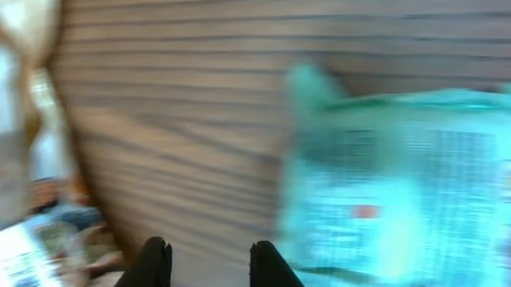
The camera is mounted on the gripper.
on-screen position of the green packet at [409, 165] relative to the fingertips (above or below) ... above
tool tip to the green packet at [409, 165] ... 2.7 inches
